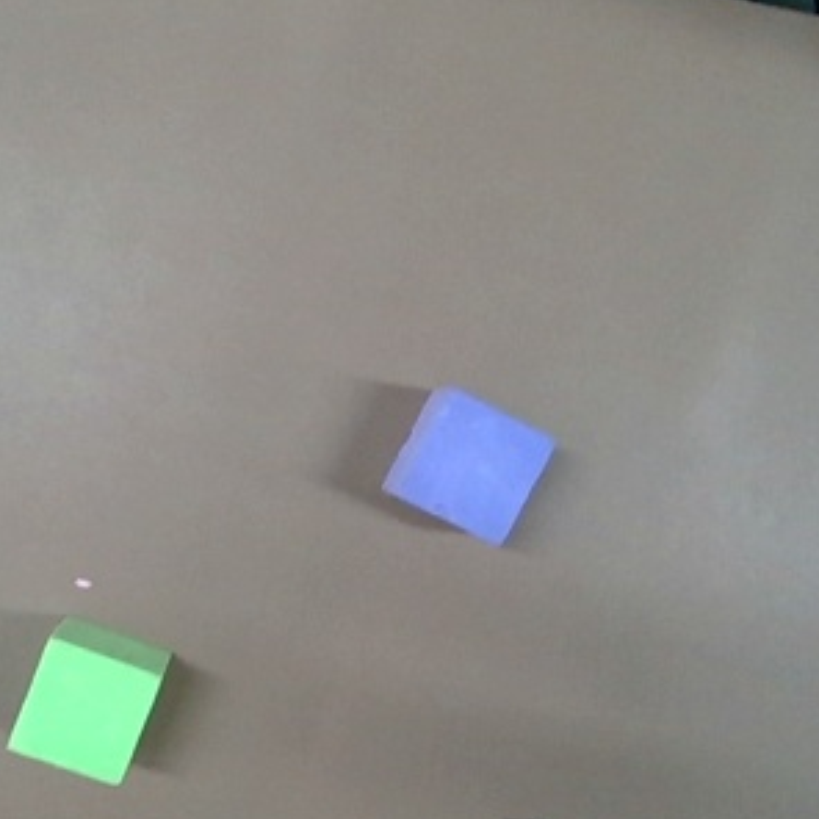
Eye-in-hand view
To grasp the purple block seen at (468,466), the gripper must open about 0.06 m.
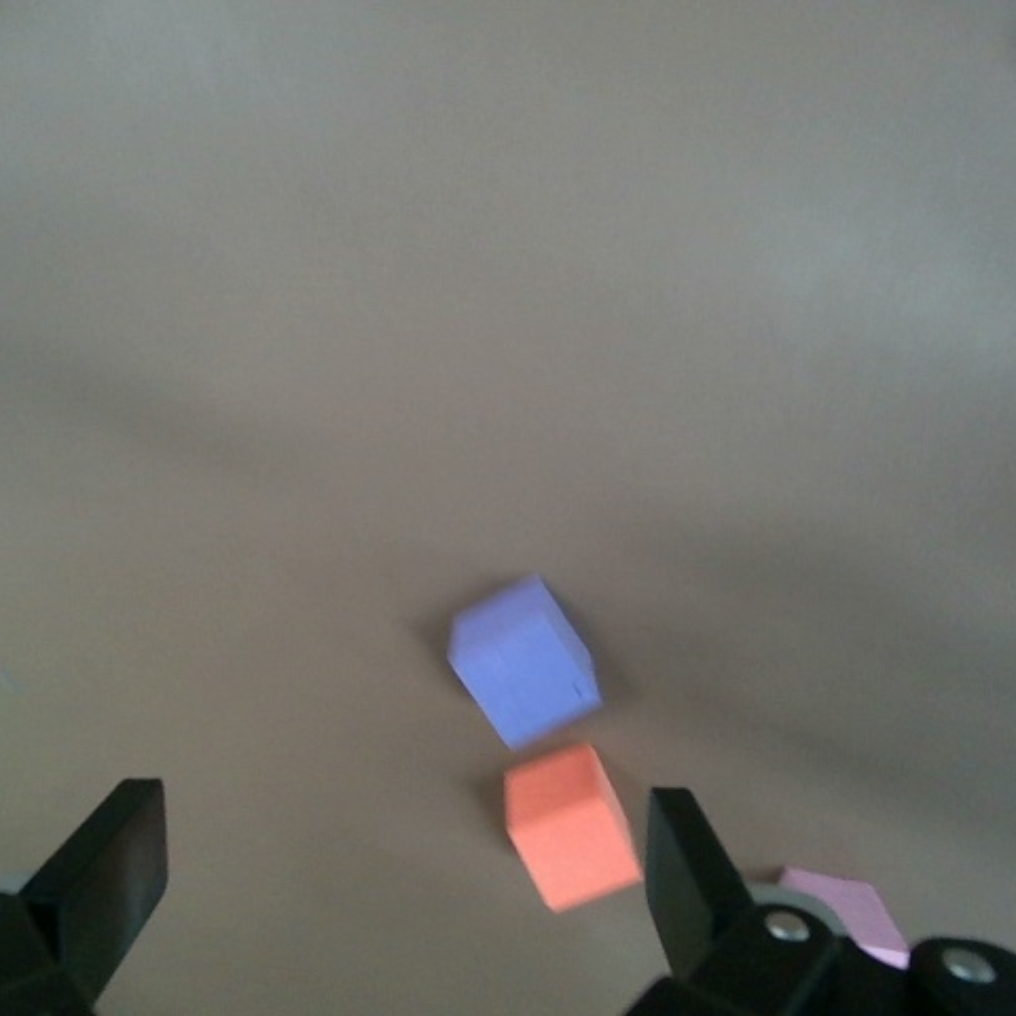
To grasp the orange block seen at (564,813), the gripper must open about 0.06 m.
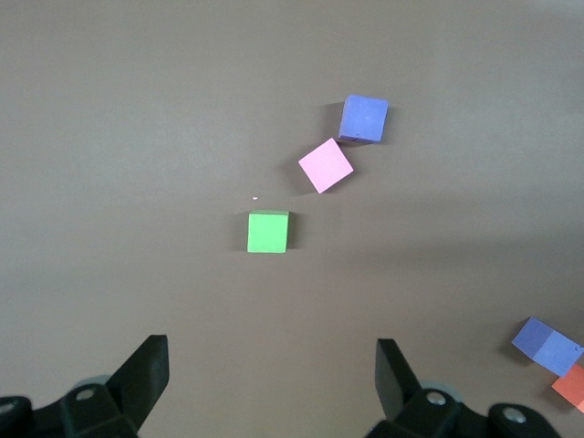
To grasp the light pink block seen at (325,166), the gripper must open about 0.06 m.
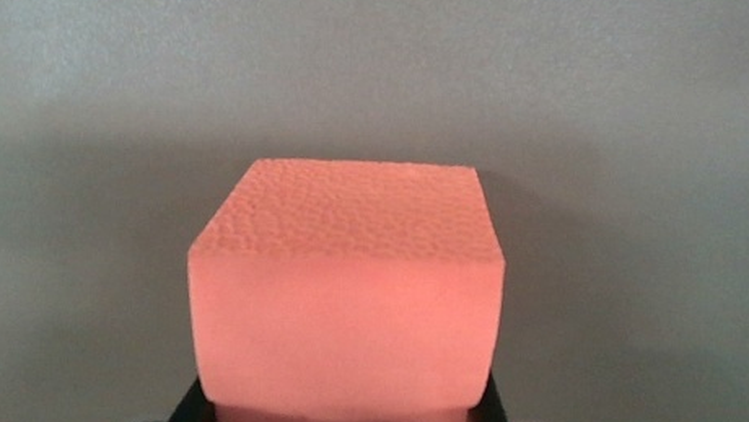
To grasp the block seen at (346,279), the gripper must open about 0.06 m.
